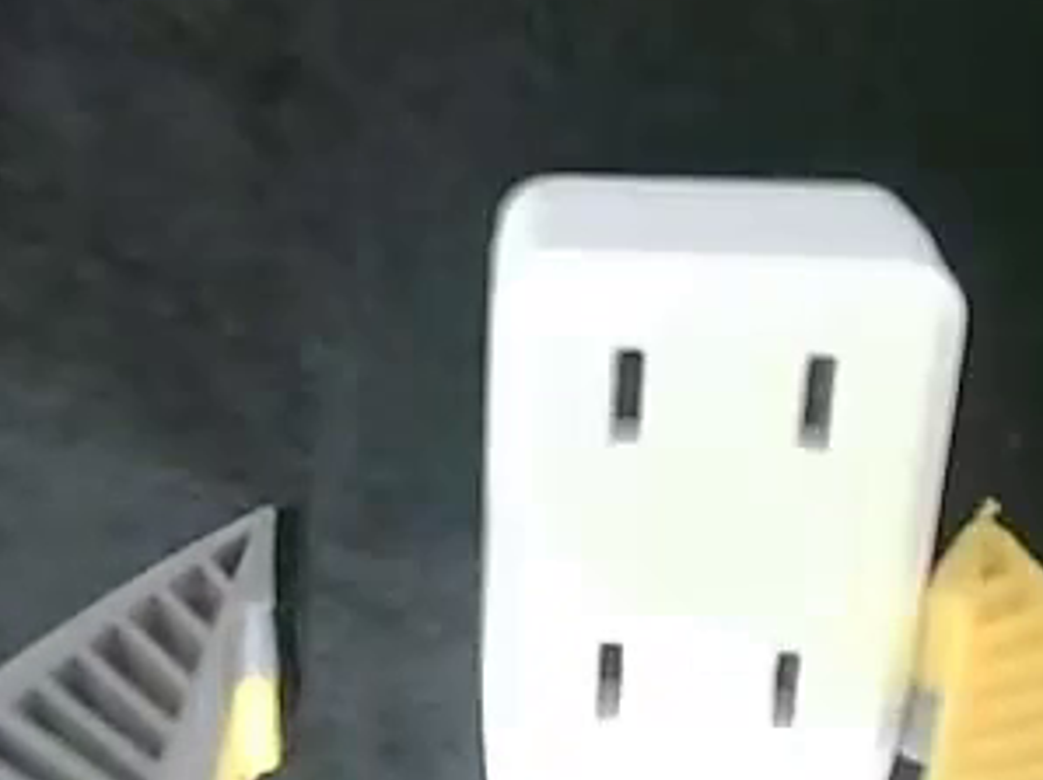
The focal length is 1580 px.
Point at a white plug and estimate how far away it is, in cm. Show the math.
Position in the image: (719, 351)
Endpoints: (487, 537), (932, 548)
Span in pixels = √((932 − 487)² + (548 − 537)²) = 445 px
True span ≈ 2.9 cm
Depth = focal length × true span ÷ span in pixels = 1580 × 2.9 ÷ 445 = 10.3 cm
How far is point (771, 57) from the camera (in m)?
0.118
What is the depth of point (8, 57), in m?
0.126
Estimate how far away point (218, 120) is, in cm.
12.5
